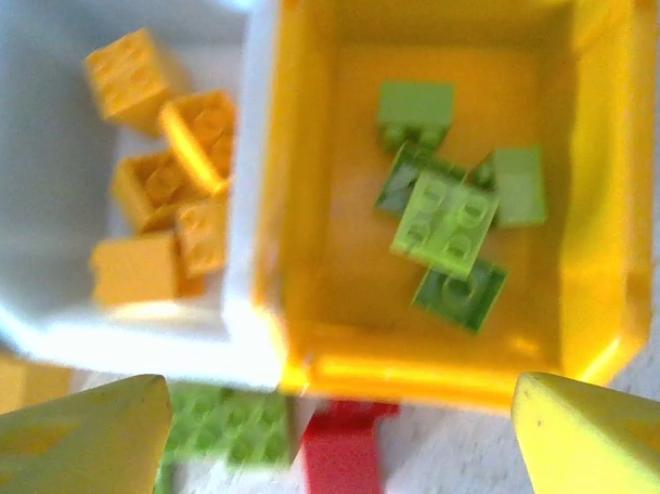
The lime green brick near (464, 301): still ahead of the fingertips after they advance 3 cm in the direction they face? Yes or no? Answer: yes
The yellow plastic bin near (547, 54): still ahead of the fingertips after they advance 11 cm in the direction they face? Yes or no? Answer: yes
The white plastic bin near (52, 153): still ahead of the fingertips after they advance 20 cm in the direction they face? Yes or no? Answer: no
Tell me whether the lime green brick near (464, 301) is left or right of the end effector. Answer: Right, judging by the image.
Where does the yellow plastic bin near (547, 54) sit, left or right, with respect to the gripper? Answer: Confirmed: right.
For the white plastic bin near (52, 153), what's the left/right correction for the gripper (centimeters)? Answer: Roughly 12.4 cm to the left for the white plastic bin near (52, 153).
